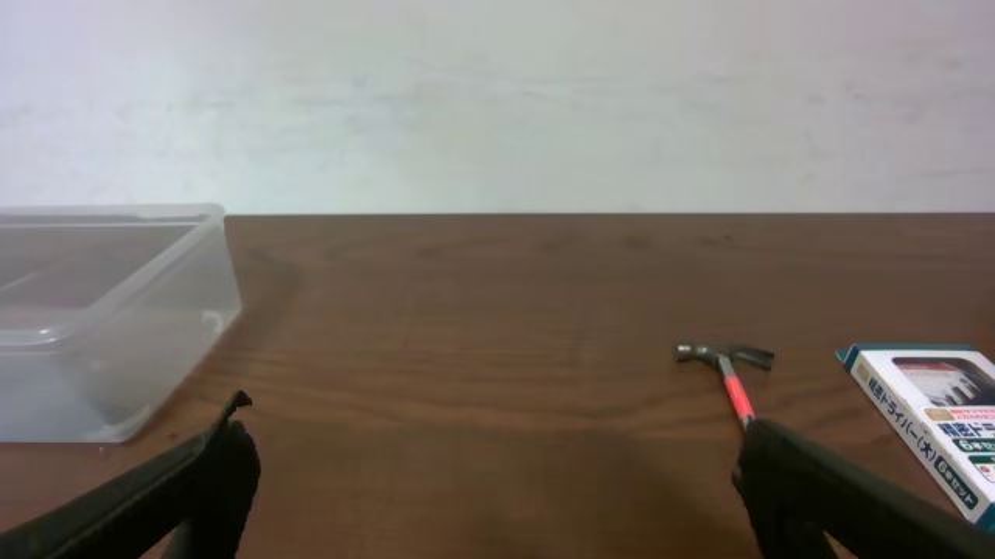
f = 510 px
If a curtain were drawn across the photo starting from the right edge, would the blue-and-white box seen at (927, 382) be hidden before the centre is? Format: JSON
=> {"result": "yes"}
Dragging the blue-and-white box seen at (927, 382) to the left in the image: toward the centre or away from the centre? Format: JSON
=> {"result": "toward the centre"}
